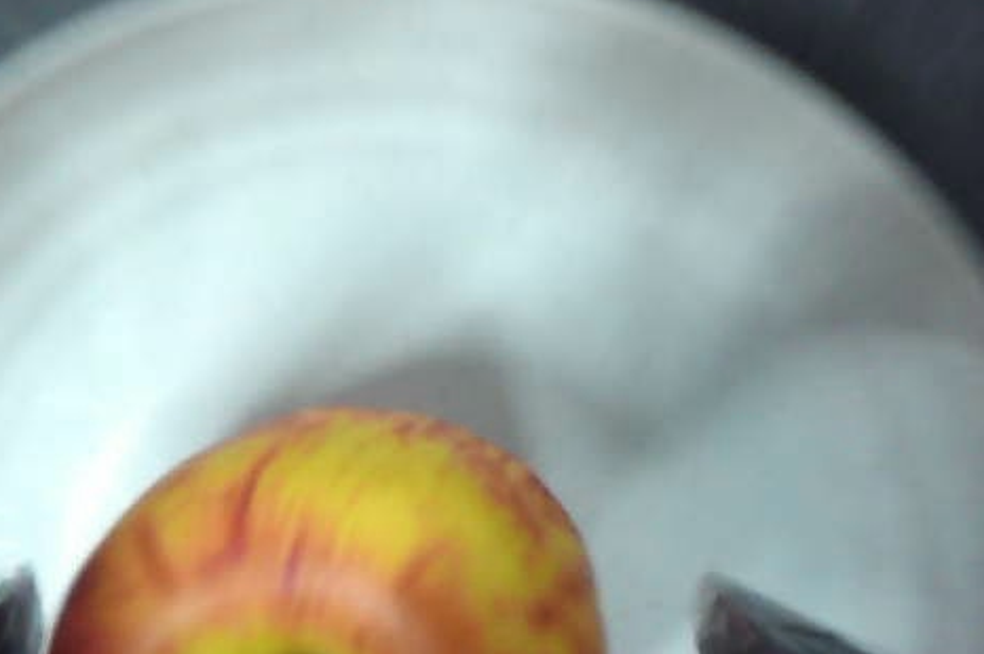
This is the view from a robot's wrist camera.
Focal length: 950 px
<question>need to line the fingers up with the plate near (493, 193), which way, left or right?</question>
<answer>Right.</answer>
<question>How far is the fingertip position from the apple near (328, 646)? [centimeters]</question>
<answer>3.7 cm.</answer>
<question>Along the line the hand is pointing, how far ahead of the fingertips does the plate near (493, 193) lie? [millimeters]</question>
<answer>34 mm.</answer>
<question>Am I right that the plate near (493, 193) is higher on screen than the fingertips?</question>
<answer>Yes.</answer>
